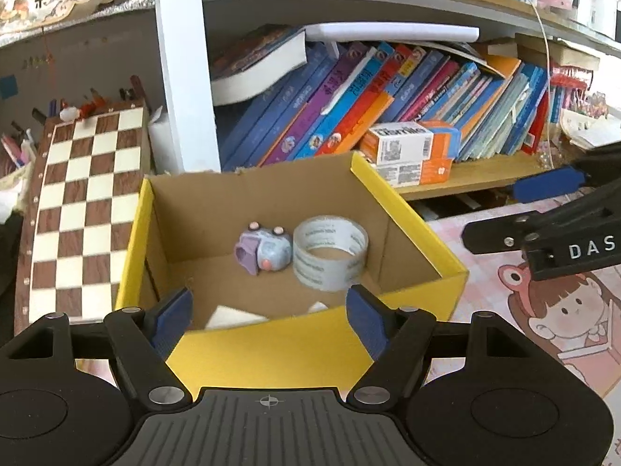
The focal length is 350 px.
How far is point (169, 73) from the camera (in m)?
0.310
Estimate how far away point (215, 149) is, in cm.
35.9
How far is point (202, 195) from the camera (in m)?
0.376
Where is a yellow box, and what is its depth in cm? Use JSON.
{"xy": [190, 221], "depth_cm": 38.9}
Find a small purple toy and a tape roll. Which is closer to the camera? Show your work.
Small purple toy: pixel (260, 248), depth ~ 37.9 cm
Tape roll: pixel (320, 232), depth ~ 41.8 cm
Comparison: 37.9 < 41.8
Closer to the camera: small purple toy
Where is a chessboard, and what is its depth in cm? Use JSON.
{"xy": [88, 174], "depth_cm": 35.2}
